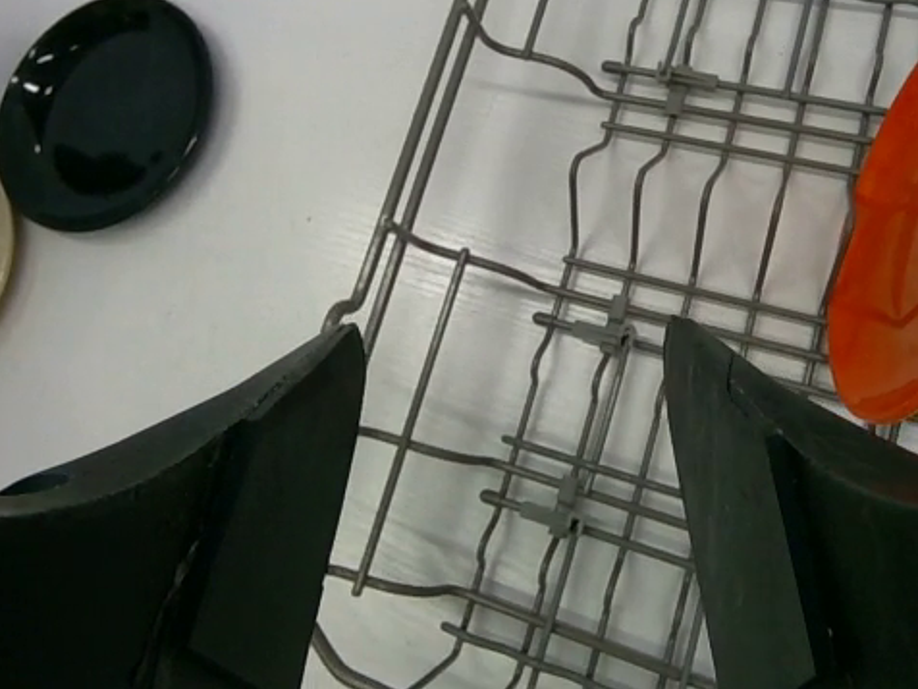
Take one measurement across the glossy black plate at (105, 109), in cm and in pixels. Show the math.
Physical size ≈ 14.5 cm
Opposite edges: (48, 225), (160, 0)
Apparent size = √((160 - 48)² + (225 - 0)²) = 251 px
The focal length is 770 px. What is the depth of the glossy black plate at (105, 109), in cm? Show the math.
Distance = focal length × physical size / apparent size = 770 × 14.5 / 251 = 44.5 cm
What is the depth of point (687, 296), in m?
0.35
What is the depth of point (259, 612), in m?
0.09
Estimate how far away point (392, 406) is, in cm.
37.2
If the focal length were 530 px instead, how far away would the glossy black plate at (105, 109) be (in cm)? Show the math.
Distance = focal length × physical size / apparent size = 530 × 14.5 / 251 = 30.6 cm
